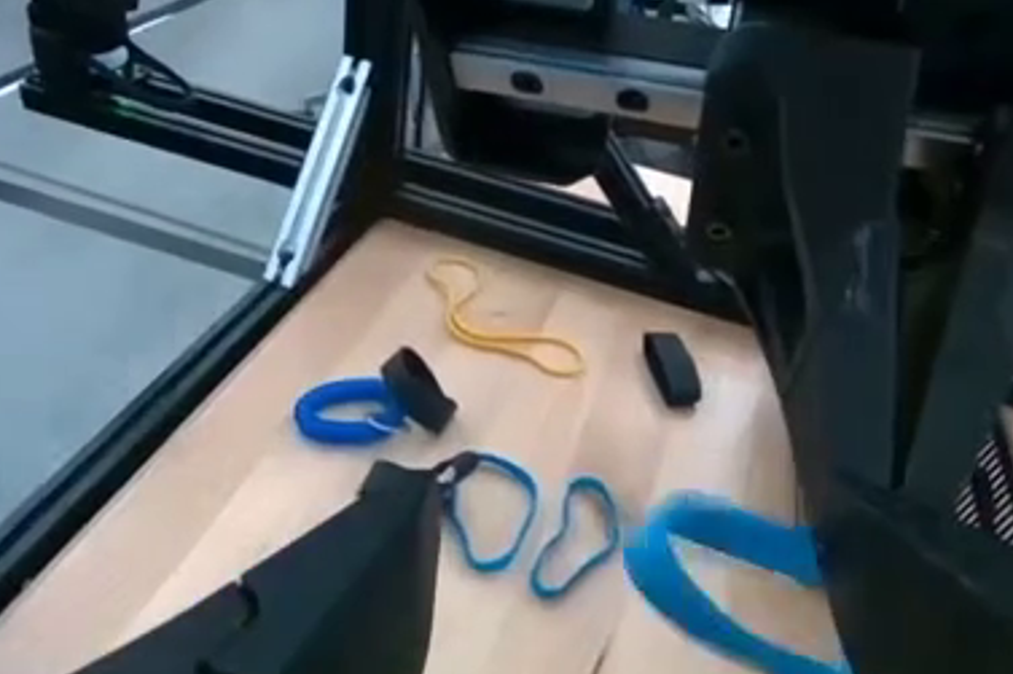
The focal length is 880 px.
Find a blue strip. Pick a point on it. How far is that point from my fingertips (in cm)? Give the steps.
Where the fingertips would meet: at (640, 509), depth ≈ 10.9 cm
Blue strip: at (372, 430), depth ≈ 44.9 cm
Ahead = object depth − fingertip depth = 44.9 − 10.9 = 34.0 cm
Right of the fingertips ≈ -10.4 cm
Down from the fingertips ≈ 1.8 cm
Total distance = √(ahead² + right² + down²) = √(34.0² + (-10.4)² + 1.8²) = 35.6 cm
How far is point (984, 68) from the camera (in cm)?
14.0
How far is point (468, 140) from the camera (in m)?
0.184
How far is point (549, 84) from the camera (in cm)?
16.3
